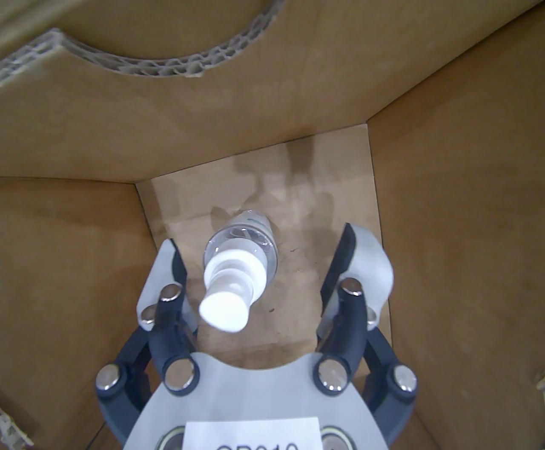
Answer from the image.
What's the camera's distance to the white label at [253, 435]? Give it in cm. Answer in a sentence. The photo places the white label at [253, 435] at a depth of 5 centimeters.
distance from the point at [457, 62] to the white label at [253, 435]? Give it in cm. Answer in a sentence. The segment joining the point at [457, 62] and the white label at [253, 435] has a length of 16 centimeters.
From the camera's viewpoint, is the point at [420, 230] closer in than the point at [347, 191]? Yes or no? Yes.
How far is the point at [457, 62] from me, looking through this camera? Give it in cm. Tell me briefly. The point at [457, 62] sits 8 centimeters from the camera.
